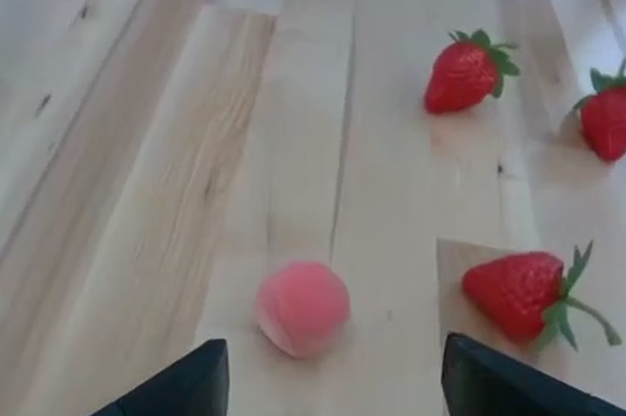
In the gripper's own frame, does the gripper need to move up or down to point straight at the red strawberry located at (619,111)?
up
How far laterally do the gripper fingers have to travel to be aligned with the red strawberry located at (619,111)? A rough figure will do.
right by 15 centimeters
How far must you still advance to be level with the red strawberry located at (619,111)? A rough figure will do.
around 15 centimeters
